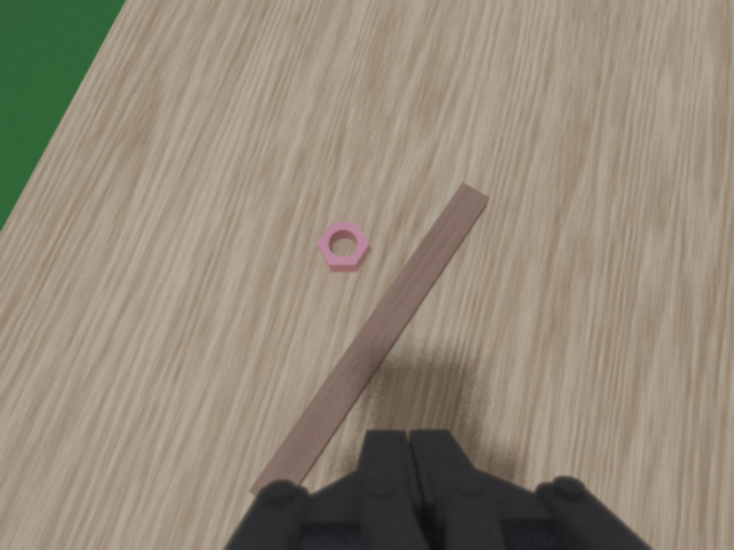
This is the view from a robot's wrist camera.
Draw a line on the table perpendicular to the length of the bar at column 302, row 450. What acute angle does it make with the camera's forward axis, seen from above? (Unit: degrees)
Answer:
56
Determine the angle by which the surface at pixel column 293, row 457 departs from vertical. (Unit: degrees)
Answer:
90
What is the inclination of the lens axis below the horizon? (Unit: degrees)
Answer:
72
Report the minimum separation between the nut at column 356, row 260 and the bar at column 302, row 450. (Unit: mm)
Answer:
23
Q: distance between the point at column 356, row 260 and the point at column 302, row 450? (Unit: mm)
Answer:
103
